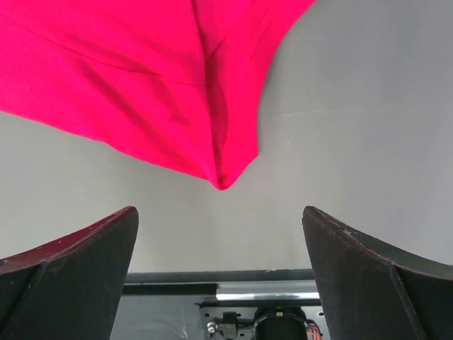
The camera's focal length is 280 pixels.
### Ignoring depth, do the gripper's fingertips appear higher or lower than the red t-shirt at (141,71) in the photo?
Lower

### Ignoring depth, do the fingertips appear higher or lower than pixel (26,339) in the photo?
Higher

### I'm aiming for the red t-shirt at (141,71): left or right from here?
Left

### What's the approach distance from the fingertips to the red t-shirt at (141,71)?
4.6 in

